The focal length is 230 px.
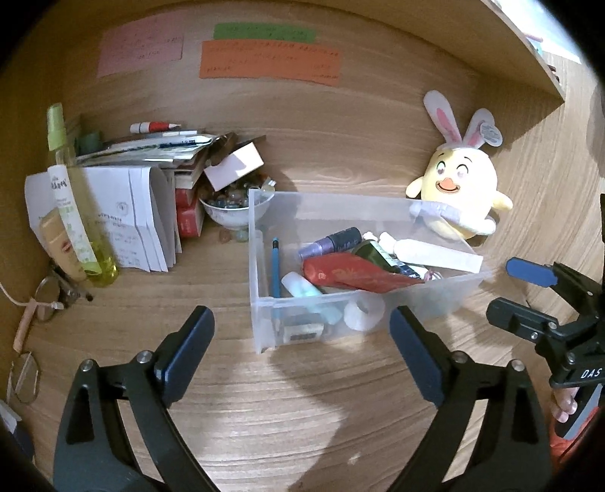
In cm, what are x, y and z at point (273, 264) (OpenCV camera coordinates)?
(-3.4, 2.3, 26.8)

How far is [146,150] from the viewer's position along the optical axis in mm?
197

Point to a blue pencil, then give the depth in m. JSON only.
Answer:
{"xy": [275, 267], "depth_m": 0.265}

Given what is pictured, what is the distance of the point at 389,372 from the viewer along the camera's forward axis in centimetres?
18.4

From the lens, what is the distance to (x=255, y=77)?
0.872ft

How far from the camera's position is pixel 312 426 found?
5.57 inches

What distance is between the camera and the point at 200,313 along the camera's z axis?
98 mm

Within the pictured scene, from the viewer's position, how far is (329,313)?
0.556ft

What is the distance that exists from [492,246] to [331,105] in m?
0.406

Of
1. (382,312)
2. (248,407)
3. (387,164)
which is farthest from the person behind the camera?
(387,164)

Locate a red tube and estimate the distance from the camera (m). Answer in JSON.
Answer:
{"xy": [351, 274], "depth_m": 0.212}

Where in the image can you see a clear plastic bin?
[446,295]

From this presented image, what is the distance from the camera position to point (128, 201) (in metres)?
0.180

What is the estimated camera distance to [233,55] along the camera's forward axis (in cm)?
23.6

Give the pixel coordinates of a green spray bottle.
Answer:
(74, 211)

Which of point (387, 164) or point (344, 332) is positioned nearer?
point (344, 332)

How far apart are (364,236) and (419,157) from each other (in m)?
0.234

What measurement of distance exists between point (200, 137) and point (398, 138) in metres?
0.336

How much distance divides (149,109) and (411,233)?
0.457 metres

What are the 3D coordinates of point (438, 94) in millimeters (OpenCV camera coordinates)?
(245, -272, 302)

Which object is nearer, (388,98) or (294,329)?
(294,329)
